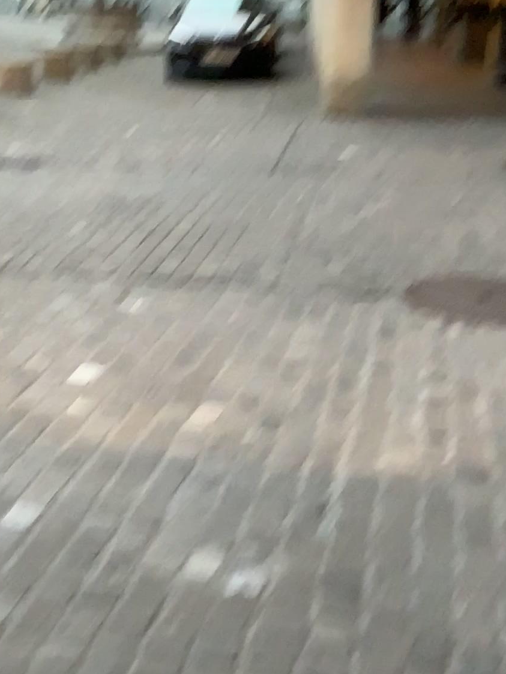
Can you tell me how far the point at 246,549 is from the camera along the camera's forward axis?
237cm

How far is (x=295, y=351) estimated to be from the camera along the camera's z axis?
12.0 ft

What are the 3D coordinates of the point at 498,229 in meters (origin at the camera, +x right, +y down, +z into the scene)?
(1.26, -0.55, 4.93)

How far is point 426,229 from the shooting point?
4894 millimetres

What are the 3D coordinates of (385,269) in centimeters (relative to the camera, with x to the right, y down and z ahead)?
(62, -31, 446)

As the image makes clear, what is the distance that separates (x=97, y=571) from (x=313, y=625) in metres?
0.53

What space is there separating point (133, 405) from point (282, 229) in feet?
6.24

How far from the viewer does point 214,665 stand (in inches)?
77.5

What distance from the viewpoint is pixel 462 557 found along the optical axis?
93.6 inches

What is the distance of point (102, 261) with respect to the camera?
446 centimetres

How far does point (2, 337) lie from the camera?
3.70m

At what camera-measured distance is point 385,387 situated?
3.38 metres

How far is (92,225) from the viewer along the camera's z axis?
4.80 m

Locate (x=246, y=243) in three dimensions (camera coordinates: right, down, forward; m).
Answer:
(-0.03, -0.46, 4.67)
